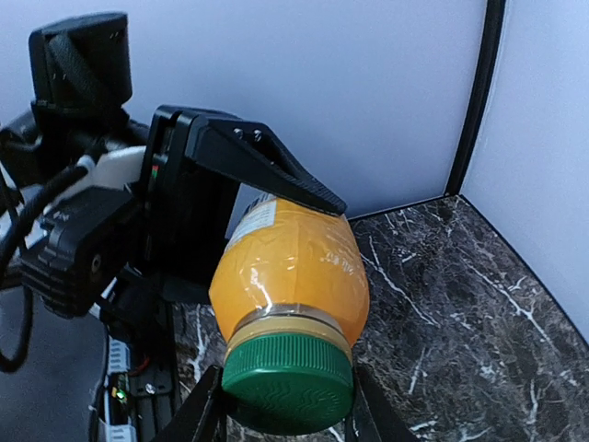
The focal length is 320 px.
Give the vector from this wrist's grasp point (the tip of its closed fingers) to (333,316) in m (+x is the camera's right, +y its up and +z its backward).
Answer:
(0.015, 0.022, -0.004)

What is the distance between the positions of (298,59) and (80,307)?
18.69 inches

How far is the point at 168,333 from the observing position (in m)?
0.475

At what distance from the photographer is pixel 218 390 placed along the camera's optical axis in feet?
0.270

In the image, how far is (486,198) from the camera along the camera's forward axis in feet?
2.179

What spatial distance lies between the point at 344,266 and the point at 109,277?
0.298ft

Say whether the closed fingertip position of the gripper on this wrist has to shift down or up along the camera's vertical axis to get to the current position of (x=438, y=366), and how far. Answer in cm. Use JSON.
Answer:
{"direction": "down", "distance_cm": 17.3}

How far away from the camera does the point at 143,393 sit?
0.391 meters

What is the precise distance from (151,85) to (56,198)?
39.6 centimetres

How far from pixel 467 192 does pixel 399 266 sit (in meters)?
0.342

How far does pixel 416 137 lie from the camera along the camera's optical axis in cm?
63.0

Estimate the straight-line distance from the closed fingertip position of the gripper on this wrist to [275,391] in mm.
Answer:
18

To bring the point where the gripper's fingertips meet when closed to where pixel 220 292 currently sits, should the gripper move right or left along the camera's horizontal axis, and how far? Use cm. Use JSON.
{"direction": "left", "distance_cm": 2.4}

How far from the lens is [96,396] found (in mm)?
385

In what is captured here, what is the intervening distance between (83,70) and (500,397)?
0.611 m

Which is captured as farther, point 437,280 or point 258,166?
point 437,280

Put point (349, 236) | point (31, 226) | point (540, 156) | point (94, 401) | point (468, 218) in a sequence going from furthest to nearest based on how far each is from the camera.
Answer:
point (468, 218)
point (540, 156)
point (94, 401)
point (349, 236)
point (31, 226)

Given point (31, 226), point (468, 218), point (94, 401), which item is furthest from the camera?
point (468, 218)

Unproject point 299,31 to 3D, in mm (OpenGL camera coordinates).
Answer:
(21, 293, -426)

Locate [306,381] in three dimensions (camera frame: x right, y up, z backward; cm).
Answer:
(0.5, -4.2, -7.5)

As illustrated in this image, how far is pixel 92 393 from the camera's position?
1.271 feet

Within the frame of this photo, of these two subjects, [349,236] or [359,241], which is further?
[359,241]

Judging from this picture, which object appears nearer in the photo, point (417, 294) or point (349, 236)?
point (349, 236)

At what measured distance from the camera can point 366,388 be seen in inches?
3.07

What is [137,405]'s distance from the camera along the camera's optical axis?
1.261ft

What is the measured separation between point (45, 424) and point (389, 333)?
1.949 feet

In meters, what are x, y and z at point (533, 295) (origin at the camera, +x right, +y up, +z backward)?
(0.497, -0.147, -0.487)
